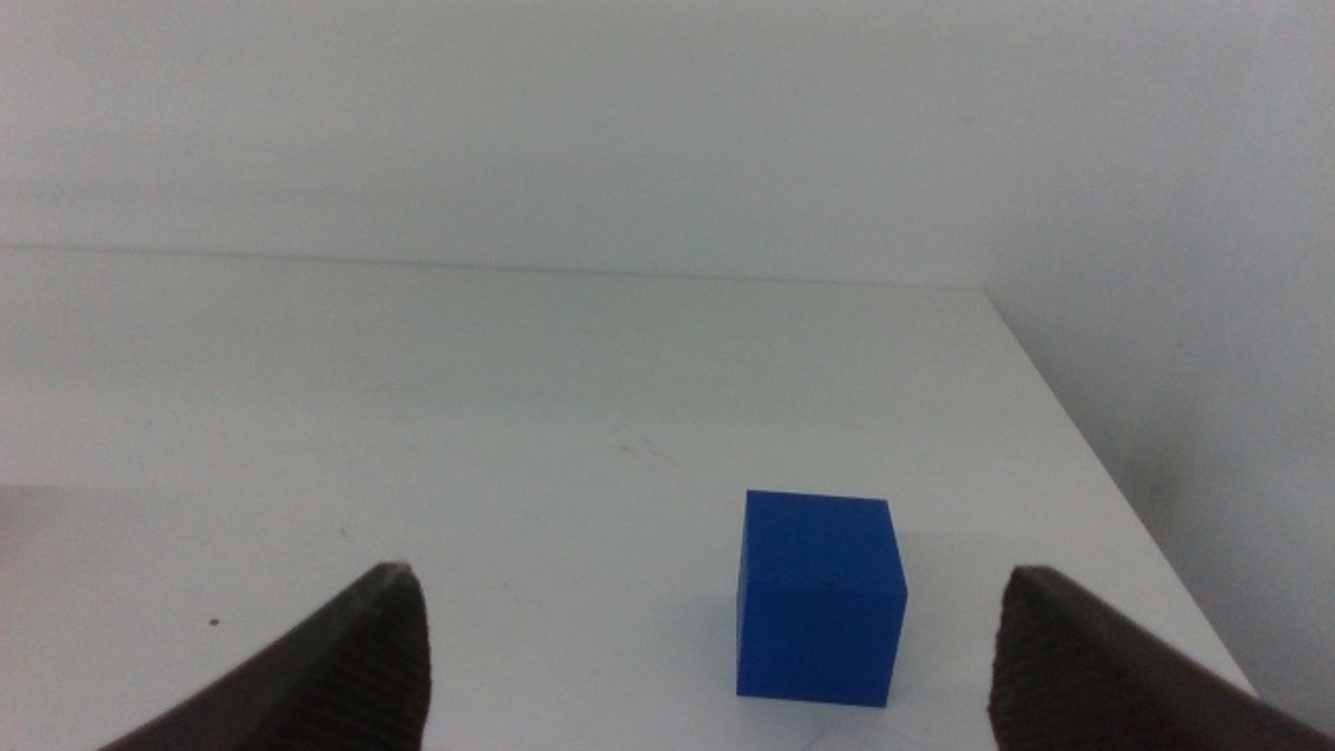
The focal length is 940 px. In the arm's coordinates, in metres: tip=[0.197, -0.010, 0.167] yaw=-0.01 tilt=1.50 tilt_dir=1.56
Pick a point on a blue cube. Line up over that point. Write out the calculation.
Blue cube: pixel (820, 595)
Spot straight below the gripper: below the picture
Offset right in the picture ≈ 0.043 m
Offset up in the picture ≈ 0.139 m
Picture right, in the arm's axes = (cos(yaw), sin(yaw)) = (cos(-0.01), sin(-0.01)) = (1.000, -0.010)
Picture up, in the arm's axes = (-sin(yaw), cos(yaw)) = (0.010, 1.000)
Move = offset right · picture right + offset up · picture up = 0.043 · (1.000, -0.010) + 0.139 · (0.010, 1.000) = (0.044, 0.139) m
Target = tip + move = (0.197, -0.010) + (0.044, 0.139) = (0.241, 0.129) m
Length of the move = √(0.044² + 0.139²) = 0.146 m
Lined up before moving (within 0.02 m)? 0.146 ≥ 0.02, so no
